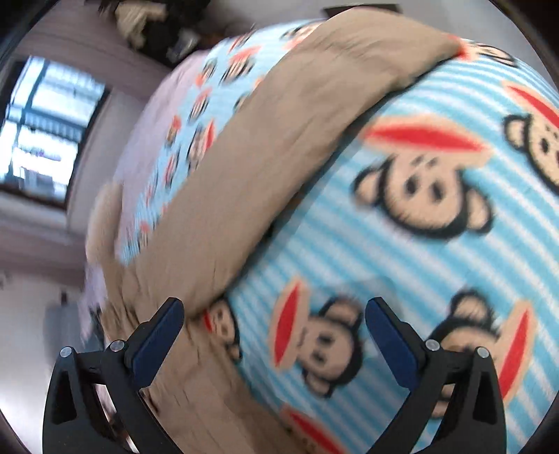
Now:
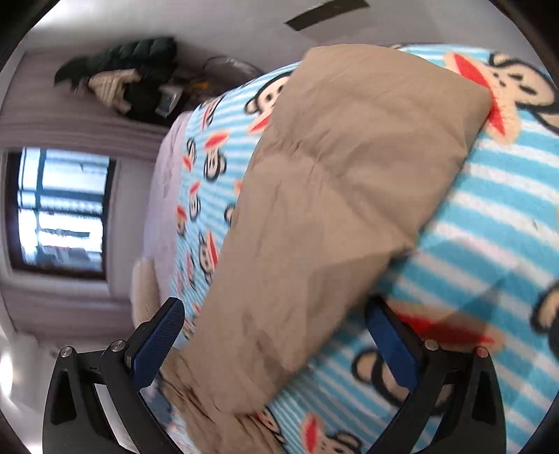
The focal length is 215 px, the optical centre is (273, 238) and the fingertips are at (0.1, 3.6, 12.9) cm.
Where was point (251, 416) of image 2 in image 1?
[204, 318]
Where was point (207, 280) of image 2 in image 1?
[190, 170]
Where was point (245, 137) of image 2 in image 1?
[274, 52]
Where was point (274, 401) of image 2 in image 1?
[238, 281]
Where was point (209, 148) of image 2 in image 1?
[234, 61]
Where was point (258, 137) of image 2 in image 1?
[287, 51]
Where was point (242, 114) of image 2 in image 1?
[275, 40]
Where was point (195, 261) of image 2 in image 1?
[179, 161]
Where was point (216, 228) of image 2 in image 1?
[220, 118]
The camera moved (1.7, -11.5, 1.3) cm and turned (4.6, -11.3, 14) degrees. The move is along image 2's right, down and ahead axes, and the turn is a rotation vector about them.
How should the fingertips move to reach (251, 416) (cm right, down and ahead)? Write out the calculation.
Same point in image 1: (204, 318)
Lens distortion: too large to triangulate
Depth ≈ 21.1 cm
Right of the camera ≈ -2.9 cm
Down from the camera ≈ 23.7 cm
Offset = (right, down, depth) − fingertips = (-2.9, 23.7, 21.1) − (0.1, 3.6, 12.9) = (-3.0, 20.1, 8.2) cm
Between the fingers? no
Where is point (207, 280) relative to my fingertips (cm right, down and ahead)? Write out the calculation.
Same point in image 1: (190, 170)
Lens distortion: too large to triangulate
Depth ≈ 30.7 cm
Right of the camera ≈ -9.9 cm
Down from the camera ≈ 6.3 cm
Offset = (right, down, depth) − fingertips = (-9.9, 6.3, 30.7) − (0.1, 3.6, 12.9) = (-10.0, 2.7, 17.8) cm
Between the fingers? no
